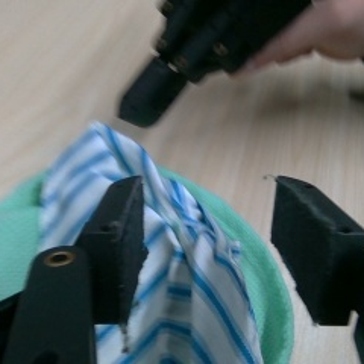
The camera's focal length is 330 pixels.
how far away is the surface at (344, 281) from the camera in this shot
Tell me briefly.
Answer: It's roughly 72 millimetres from the lens.
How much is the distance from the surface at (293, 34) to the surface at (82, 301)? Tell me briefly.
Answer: It comes to 174 millimetres.
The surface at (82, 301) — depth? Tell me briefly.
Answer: The camera is 55 millimetres from the surface at (82, 301).
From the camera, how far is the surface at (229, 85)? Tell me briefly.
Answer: Roughly 289 millimetres from the viewpoint.
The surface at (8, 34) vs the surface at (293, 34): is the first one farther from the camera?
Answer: yep
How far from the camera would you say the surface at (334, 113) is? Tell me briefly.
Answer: Somewhere near 287 millimetres.
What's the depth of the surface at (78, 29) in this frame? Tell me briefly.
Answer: Around 307 millimetres.
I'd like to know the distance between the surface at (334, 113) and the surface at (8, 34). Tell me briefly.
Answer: I get 297 millimetres.
